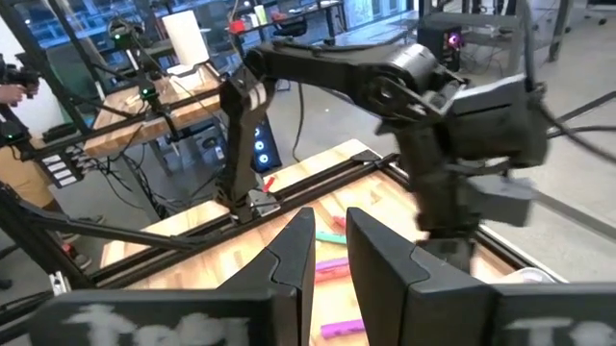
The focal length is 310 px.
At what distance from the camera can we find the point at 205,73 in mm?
2006

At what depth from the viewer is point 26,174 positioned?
1568 mm

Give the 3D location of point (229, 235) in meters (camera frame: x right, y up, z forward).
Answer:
(-0.178, -0.152, 0.726)

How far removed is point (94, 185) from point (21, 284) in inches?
40.27

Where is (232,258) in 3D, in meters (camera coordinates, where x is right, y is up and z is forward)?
(-0.162, -0.191, 0.683)

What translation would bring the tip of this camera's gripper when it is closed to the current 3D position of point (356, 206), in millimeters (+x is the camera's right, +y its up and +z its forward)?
(107, -65, 628)

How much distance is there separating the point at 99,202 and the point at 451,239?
2.93m

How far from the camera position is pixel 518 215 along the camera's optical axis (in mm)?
306

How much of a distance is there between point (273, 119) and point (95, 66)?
165.2cm

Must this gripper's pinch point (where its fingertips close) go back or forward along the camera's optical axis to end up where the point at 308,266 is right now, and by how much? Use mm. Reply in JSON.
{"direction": "back", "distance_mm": 40}

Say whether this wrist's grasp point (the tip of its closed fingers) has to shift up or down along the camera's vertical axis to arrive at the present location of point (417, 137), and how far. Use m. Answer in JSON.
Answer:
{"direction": "up", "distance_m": 0.050}

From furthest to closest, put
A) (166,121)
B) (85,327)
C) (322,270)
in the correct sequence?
(166,121) → (322,270) → (85,327)

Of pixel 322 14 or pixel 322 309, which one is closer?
pixel 322 309

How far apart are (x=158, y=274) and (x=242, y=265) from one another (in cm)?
19.6

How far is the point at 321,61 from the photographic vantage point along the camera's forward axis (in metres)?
0.35

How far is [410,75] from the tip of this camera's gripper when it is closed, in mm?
236

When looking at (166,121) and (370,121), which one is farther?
(370,121)

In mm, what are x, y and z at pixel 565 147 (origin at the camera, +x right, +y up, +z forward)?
(1712, 151, 2047)

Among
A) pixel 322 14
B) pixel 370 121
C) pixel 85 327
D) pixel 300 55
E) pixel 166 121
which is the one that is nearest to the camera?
pixel 85 327

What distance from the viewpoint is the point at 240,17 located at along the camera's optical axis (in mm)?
3715

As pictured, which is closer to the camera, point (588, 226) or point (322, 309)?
point (322, 309)

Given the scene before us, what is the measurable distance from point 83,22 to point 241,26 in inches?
74.27

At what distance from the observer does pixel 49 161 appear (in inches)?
58.65

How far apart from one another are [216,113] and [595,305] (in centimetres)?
169.3

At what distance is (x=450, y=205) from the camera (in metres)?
0.32

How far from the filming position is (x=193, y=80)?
1928 millimetres

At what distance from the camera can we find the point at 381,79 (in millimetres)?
302
